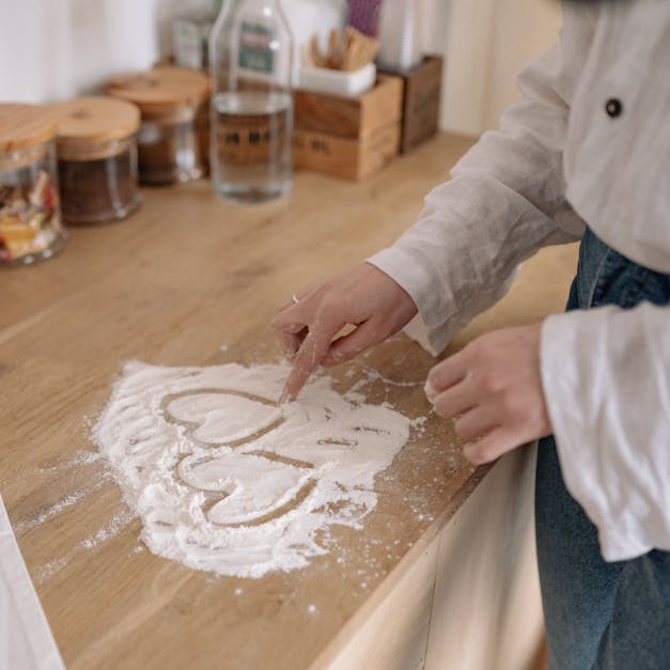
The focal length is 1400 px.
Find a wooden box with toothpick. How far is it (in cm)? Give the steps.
Position in the image: (345, 114)
Endpoints: (347, 31), (347, 178)
Apparent size = 178 - 31 = 147 px
Actual size: about 16.8 cm
Distance from the camera = focal length * actual size / apparent size = 1400 * 16.8 / 147 = 160.0 cm
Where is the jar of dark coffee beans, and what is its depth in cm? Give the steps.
Position in the image: (97, 158)
Endpoints: (95, 96), (98, 221)
Apparent size = sqrt((98 - 95)^2 + (221 - 96)^2) = 125 px
Actual size: about 13.1 cm
Distance from the camera = focal length * actual size / apparent size = 1400 * 13.1 / 125 = 146.7 cm
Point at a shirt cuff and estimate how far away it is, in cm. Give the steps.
Position in the image: (587, 427)
Endpoints: (561, 314), (614, 560)
Apparent size = sqrt((614 - 561)^2 + (560 - 314)^2) = 252 px
Actual size: about 16.9 cm
Distance from the camera = focal length * actual size / apparent size = 1400 * 16.9 / 252 = 93.9 cm
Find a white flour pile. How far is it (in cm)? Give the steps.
Position in the image: (242, 462)
Endpoints: (94, 442), (383, 468)
Apparent size = sqrt((383 - 94)^2 + (468 - 442)^2) = 290 px
Actual size: about 23.0 cm
Distance from the camera = focal length * actual size / apparent size = 1400 * 23.0 / 290 = 111.0 cm
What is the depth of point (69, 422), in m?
1.15
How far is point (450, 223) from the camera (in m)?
1.15
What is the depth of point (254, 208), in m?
1.53
